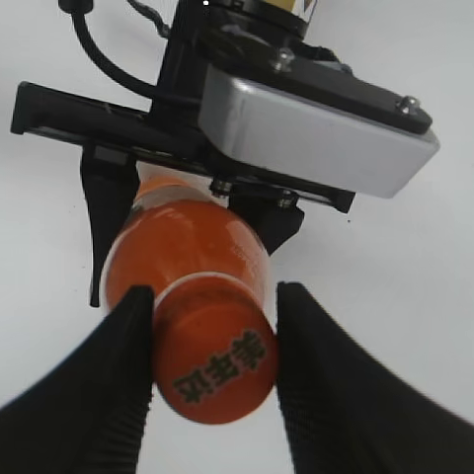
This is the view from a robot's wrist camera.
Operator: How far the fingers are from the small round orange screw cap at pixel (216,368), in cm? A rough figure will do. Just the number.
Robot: 2
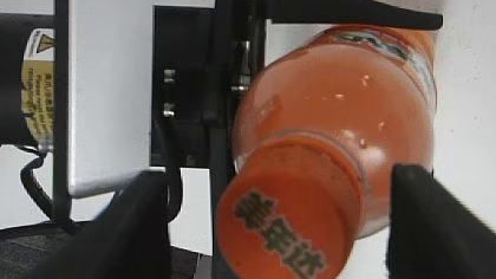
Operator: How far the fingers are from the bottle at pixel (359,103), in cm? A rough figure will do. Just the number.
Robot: 4
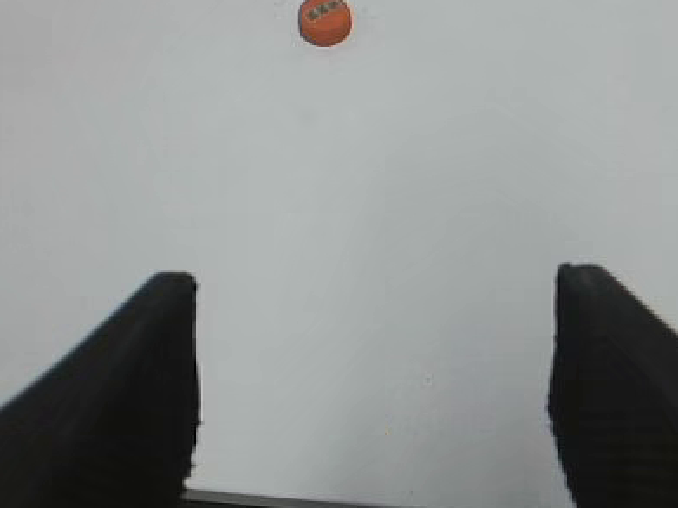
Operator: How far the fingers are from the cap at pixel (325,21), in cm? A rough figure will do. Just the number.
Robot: 35
